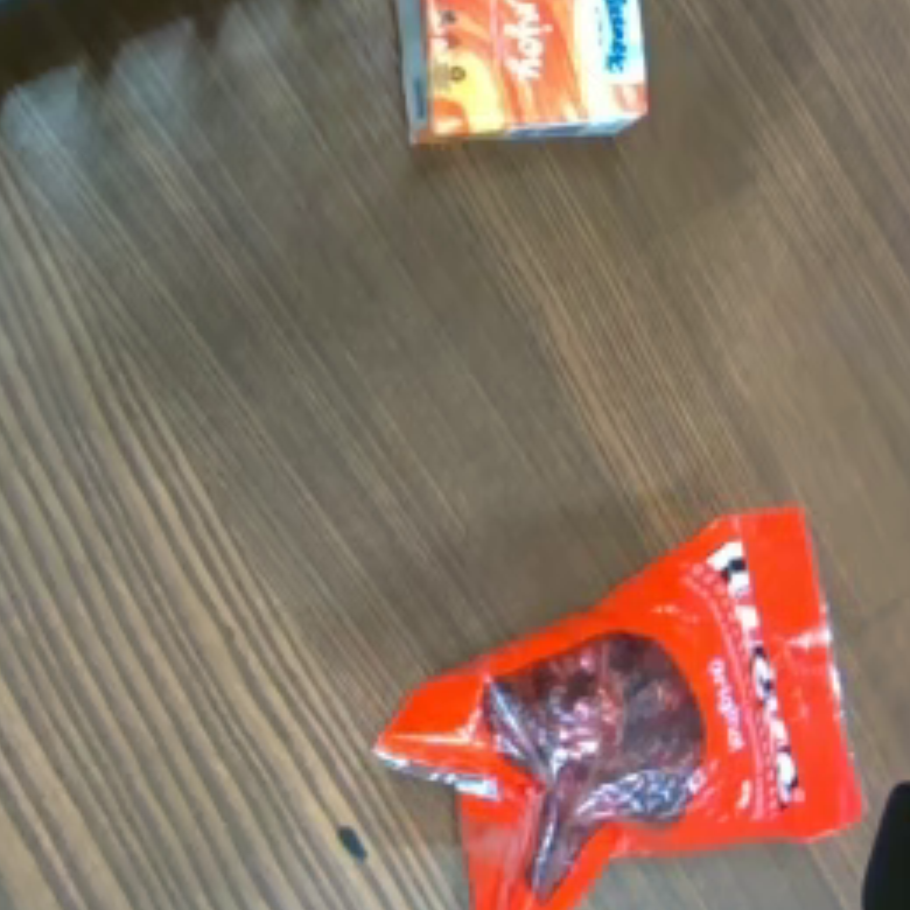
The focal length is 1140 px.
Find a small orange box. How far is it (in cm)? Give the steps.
Pixel: (523, 26)
Opposite edges: (405, 52), (643, 41)
Size in pixels = √((643 − 405)² + (52 − 41)²) = 238 px
Physical size ≈ 7.6 cm
Depth = focal length × physical size ÷ size in pixels = 1140 × 7.6 ÷ 238 = 36.4 cm
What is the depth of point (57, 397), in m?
0.345
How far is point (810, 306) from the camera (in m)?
0.402
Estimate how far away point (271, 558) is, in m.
0.360
